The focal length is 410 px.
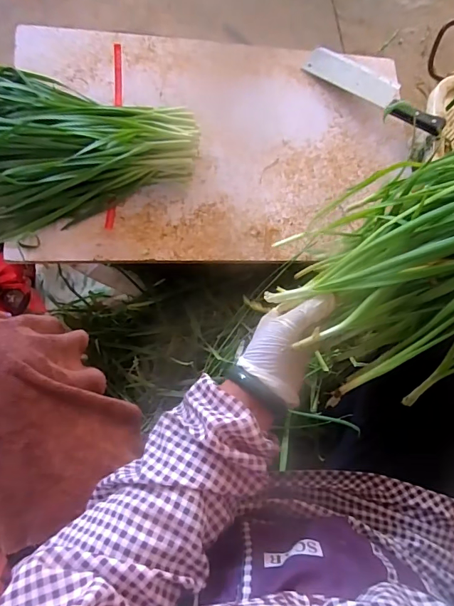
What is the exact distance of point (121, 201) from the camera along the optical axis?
648 mm

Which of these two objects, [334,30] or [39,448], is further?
[334,30]

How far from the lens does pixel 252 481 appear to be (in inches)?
14.11

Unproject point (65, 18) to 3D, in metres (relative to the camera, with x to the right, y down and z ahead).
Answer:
(-0.426, -0.751, 1.129)

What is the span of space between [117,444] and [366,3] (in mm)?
1411

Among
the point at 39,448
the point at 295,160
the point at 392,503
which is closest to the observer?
the point at 39,448

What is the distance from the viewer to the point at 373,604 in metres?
0.244

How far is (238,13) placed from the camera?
1.188m

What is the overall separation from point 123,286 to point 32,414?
16.31 inches

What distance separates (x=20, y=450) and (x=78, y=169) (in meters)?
0.387

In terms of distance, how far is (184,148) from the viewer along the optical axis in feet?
2.015

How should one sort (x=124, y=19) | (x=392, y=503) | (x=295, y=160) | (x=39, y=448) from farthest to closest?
1. (x=124, y=19)
2. (x=295, y=160)
3. (x=392, y=503)
4. (x=39, y=448)

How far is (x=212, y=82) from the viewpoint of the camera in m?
0.743

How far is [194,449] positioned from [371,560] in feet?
0.633

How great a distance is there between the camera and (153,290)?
795mm

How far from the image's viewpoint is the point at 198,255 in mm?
641

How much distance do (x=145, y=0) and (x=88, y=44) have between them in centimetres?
58.2

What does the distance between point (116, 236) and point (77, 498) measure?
37.9 cm

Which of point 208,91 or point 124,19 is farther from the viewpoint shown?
point 124,19

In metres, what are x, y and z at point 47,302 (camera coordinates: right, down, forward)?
(-0.361, 0.000, 0.830)

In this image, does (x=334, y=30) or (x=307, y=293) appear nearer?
(x=307, y=293)

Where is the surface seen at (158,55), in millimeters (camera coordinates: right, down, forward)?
(-117, -422, 723)

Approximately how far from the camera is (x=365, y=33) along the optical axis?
1.221m
